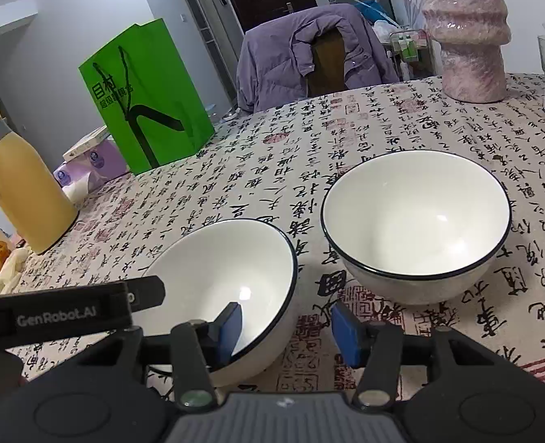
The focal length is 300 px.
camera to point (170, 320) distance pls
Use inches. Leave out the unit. 7.7
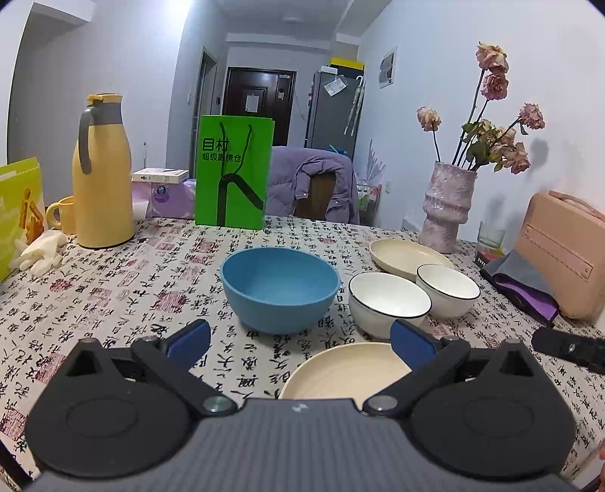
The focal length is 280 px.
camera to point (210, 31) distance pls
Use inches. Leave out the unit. 109.4
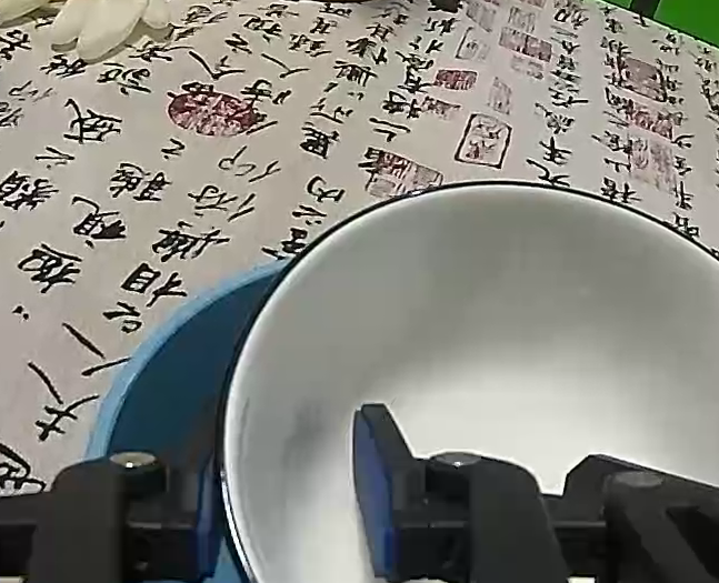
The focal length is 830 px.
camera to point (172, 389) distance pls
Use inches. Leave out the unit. 6.9
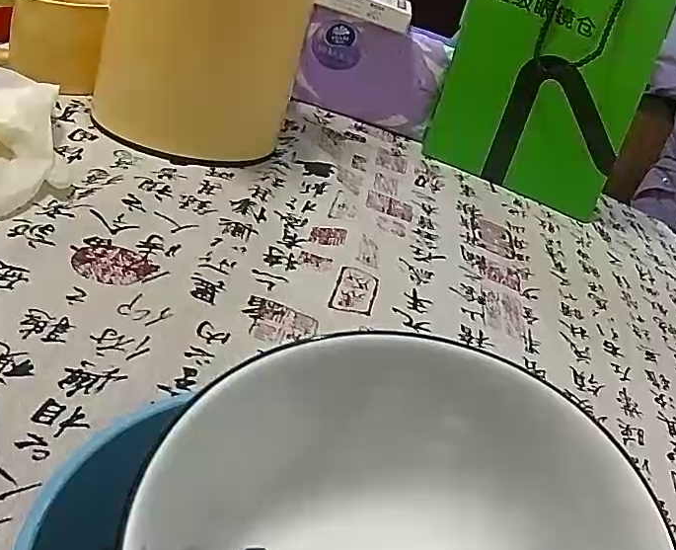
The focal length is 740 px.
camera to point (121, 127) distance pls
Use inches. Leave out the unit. 19.4
